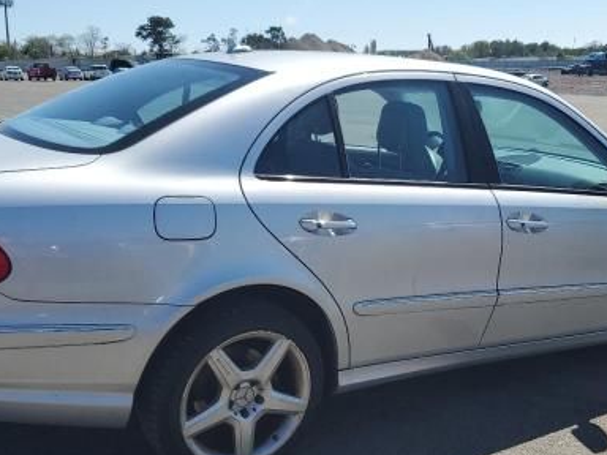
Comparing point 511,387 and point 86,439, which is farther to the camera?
point 511,387

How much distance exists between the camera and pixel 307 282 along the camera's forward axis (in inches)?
123

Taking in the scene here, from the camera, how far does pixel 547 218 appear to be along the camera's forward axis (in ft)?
12.5

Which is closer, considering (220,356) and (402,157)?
(220,356)

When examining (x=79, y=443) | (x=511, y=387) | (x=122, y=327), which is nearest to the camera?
(x=122, y=327)

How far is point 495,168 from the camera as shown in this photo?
379 centimetres

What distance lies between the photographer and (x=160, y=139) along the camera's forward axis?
3060 mm

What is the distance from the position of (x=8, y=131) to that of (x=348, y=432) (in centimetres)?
195

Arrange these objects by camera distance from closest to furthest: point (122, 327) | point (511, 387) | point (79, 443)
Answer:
point (122, 327) → point (79, 443) → point (511, 387)

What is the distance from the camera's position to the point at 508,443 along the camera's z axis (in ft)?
11.7

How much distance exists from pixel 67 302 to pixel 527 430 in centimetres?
211

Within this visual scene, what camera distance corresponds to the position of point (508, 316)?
378 cm

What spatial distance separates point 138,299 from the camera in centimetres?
282

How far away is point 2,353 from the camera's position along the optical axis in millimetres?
2695

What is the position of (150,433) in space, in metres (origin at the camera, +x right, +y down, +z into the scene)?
(-0.54, 0.74, 2.99)

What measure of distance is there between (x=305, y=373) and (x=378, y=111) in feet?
3.96

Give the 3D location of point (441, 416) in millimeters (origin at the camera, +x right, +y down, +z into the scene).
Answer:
(639, 873, 3851)

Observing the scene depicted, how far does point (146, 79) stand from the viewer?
3807 mm

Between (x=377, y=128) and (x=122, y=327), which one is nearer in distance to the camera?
(x=122, y=327)

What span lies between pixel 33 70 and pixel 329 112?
79715 millimetres

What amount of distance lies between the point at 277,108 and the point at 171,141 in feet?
1.47

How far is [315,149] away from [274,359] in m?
0.83

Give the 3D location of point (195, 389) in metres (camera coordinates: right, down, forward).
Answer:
(-0.40, 0.60, 3.11)
